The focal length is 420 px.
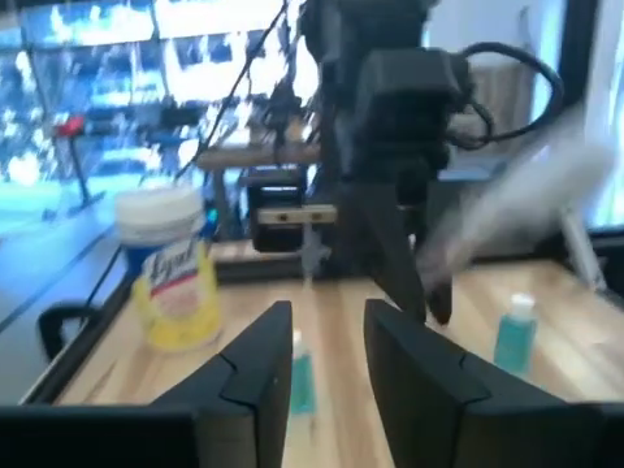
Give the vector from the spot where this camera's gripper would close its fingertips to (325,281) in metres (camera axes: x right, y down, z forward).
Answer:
(0.017, 0.060, 0.605)

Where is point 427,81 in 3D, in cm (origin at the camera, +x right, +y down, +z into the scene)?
(5.9, -7.9, 22.1)

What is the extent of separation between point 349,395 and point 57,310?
0.436m

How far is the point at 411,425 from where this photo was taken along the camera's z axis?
77mm

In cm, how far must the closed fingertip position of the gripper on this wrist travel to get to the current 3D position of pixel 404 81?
15.4

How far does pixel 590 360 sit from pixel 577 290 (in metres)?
0.173

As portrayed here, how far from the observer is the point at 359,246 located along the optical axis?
24.7cm

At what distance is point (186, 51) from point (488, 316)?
4.036m

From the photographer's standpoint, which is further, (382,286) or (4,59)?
(4,59)

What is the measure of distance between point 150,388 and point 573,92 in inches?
28.05

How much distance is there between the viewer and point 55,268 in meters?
2.989

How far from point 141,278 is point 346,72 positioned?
0.366 m

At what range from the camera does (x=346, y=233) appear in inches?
9.73

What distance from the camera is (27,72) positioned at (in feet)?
13.073

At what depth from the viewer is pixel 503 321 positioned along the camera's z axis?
465 millimetres

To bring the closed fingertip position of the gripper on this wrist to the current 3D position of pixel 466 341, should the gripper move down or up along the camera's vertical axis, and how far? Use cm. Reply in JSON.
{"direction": "down", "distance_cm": 11.5}

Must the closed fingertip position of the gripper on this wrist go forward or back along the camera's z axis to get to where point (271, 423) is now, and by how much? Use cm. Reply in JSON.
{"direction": "back", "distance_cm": 4.3}

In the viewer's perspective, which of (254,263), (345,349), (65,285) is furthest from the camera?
(65,285)

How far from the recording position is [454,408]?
0.202ft

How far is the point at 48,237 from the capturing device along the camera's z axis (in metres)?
3.647

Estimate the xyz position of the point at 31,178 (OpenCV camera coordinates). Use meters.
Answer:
(-2.938, -0.579, 4.258)

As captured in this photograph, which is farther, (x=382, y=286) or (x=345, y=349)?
(x=345, y=349)

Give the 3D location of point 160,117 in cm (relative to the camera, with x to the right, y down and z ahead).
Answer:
(-148.5, -113.8, 405.8)

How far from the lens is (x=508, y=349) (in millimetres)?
468

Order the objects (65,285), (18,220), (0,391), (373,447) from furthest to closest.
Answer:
(18,220) → (65,285) → (0,391) → (373,447)

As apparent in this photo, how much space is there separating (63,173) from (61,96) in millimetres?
758

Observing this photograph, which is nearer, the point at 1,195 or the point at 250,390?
the point at 250,390
